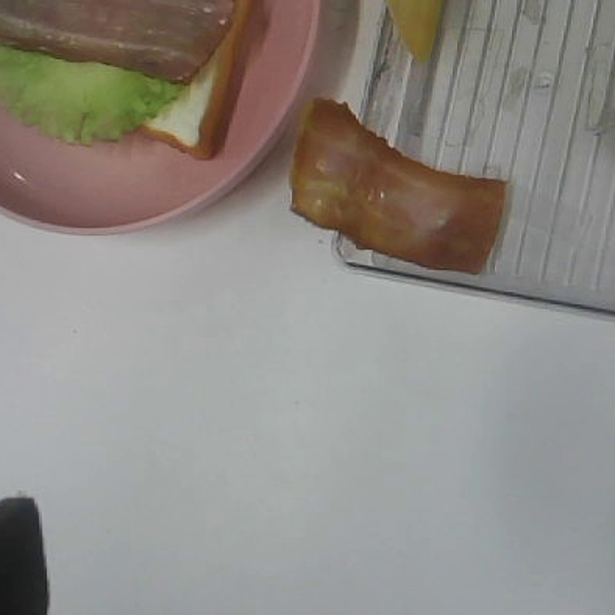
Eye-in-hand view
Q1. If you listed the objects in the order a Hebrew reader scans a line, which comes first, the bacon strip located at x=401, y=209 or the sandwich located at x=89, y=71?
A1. the bacon strip

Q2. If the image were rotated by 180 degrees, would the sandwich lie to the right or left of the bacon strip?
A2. right

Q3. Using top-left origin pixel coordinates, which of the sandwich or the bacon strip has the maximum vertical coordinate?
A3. the bacon strip

